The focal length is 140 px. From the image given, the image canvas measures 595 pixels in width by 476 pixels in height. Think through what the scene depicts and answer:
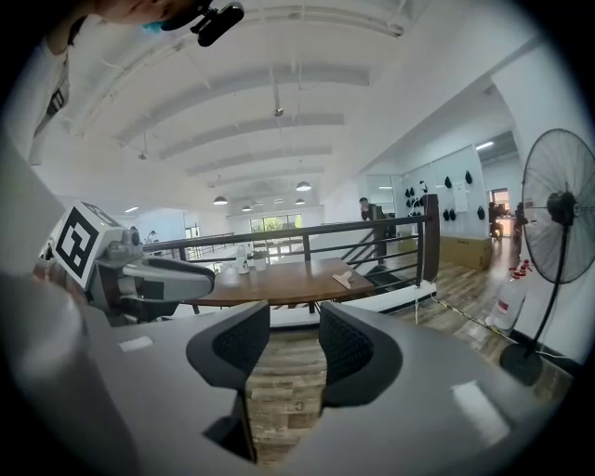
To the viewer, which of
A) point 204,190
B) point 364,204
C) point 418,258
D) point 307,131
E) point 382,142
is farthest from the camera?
point 204,190

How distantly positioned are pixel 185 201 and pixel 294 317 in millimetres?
5924

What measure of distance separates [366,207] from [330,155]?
2.730 metres

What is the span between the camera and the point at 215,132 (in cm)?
293.1

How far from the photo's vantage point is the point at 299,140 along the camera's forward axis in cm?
381.0

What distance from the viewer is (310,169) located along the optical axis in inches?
216.46

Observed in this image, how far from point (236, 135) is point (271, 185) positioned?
2827 millimetres

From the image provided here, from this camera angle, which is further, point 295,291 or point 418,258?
point 418,258

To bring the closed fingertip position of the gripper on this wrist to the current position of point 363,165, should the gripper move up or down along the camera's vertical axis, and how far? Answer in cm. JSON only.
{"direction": "up", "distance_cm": 156.7}

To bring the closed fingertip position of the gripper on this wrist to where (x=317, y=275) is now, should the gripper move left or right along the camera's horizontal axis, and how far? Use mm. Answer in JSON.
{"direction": "right", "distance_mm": 145}

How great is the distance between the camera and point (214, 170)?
180.28 inches

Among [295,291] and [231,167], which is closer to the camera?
[295,291]

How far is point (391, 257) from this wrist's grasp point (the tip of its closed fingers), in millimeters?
1665

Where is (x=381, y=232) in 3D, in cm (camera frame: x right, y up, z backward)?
(183.0, 4.3, -270.2)

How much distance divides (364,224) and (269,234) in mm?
936

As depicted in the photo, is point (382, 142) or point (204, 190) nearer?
point (382, 142)

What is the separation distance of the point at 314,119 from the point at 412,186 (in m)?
3.216

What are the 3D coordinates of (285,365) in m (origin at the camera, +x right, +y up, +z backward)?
(-0.070, -1.021, -0.864)

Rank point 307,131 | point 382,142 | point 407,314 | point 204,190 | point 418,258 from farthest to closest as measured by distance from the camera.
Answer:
1. point 204,190
2. point 307,131
3. point 382,142
4. point 418,258
5. point 407,314

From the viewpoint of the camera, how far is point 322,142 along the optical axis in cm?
393.6

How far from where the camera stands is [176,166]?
381.7 cm

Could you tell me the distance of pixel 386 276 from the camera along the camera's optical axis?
218.5cm

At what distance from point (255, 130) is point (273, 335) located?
166.74 inches

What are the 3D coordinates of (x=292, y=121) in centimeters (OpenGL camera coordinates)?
(-6.2, 288.0, -300.5)

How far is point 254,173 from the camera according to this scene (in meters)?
5.326

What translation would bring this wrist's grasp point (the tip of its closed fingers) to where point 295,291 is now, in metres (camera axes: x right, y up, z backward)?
(0.008, -0.223, -0.552)

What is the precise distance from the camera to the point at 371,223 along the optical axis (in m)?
1.302
